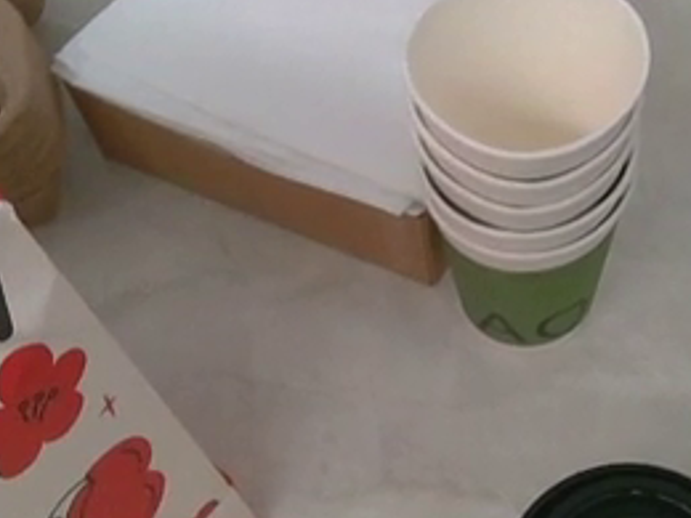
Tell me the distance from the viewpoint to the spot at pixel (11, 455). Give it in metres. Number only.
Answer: 0.294
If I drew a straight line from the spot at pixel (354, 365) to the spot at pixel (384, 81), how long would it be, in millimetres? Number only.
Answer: 139
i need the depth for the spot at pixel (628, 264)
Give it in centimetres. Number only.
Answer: 52.0
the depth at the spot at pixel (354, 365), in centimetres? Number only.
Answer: 51.1
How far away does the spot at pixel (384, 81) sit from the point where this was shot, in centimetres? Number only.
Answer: 52.4
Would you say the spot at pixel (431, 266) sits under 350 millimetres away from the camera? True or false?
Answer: false
